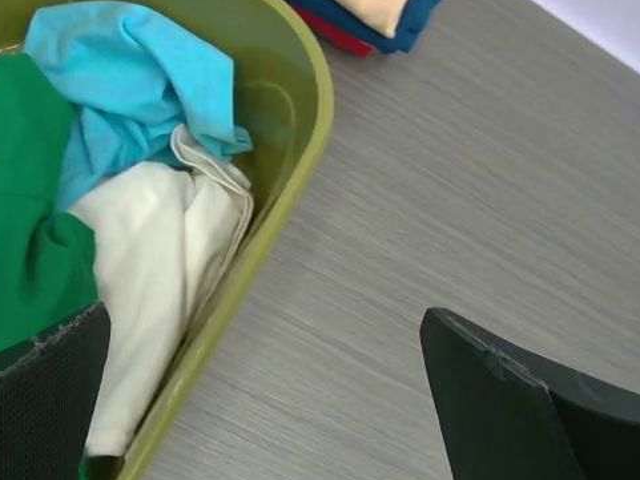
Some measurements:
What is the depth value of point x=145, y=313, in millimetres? about 303 mm
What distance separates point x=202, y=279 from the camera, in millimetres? about 326 mm
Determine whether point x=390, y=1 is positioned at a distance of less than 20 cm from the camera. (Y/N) N
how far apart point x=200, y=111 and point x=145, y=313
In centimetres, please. about 12.8 cm
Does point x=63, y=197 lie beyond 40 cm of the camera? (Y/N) N
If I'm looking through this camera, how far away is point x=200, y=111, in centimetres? about 32.0 cm
